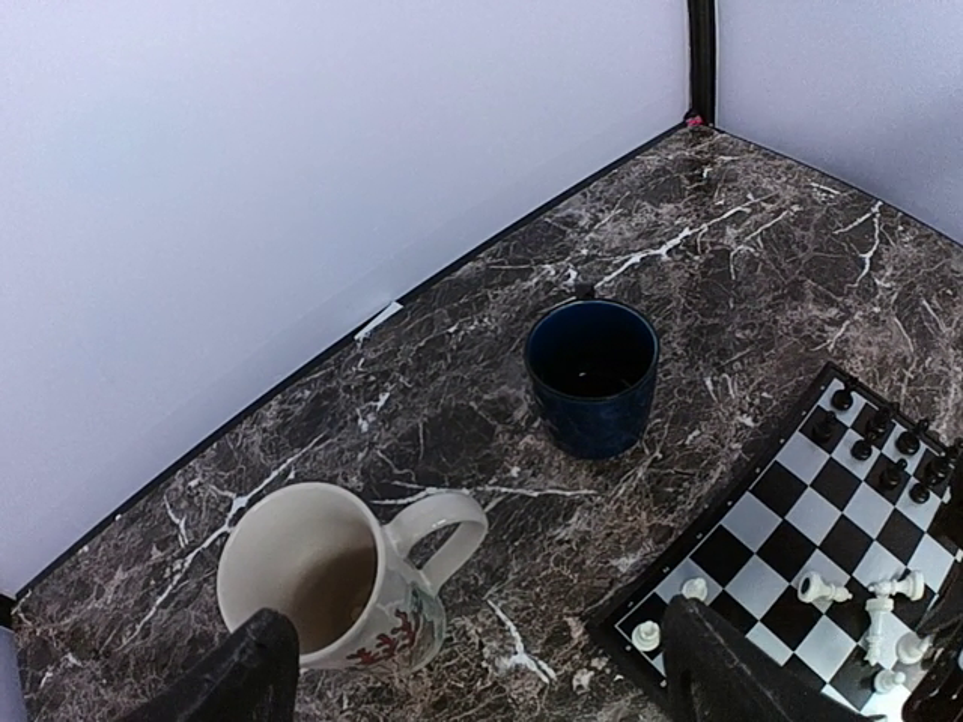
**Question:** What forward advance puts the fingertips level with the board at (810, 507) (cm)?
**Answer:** approx. 16.0 cm

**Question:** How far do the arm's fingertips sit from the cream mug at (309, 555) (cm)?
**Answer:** approx. 21.6 cm

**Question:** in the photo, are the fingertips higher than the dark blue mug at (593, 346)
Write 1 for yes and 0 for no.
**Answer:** 0

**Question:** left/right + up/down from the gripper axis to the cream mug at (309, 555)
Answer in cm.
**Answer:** 9.6 cm left / 12.8 cm down

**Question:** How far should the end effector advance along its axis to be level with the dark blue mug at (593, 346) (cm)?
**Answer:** approx. 28.8 cm

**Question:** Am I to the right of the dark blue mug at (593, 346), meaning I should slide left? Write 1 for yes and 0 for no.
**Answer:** 0

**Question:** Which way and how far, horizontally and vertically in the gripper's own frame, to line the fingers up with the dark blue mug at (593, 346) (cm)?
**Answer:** 8.9 cm right / 5.5 cm down

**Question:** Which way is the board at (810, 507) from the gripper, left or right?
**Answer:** right

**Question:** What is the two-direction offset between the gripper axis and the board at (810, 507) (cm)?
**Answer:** 22.5 cm right / 11.7 cm down

